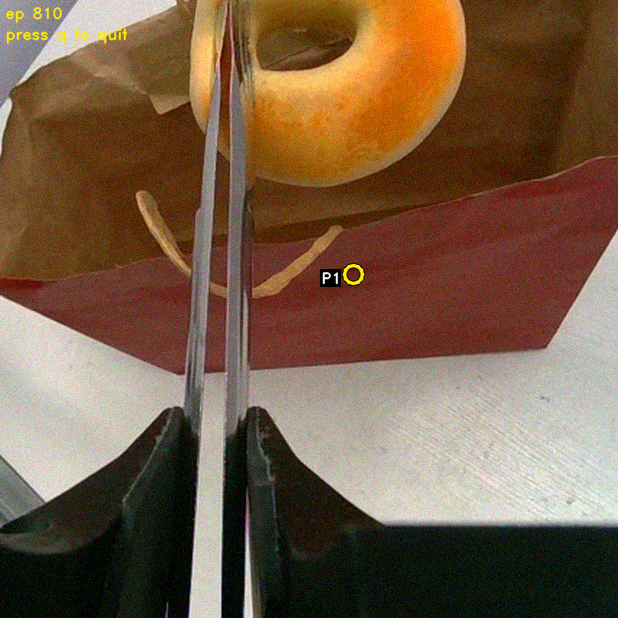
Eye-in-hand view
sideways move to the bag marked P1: right by 6.3 centimetres
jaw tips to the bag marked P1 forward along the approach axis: 13.2 centimetres
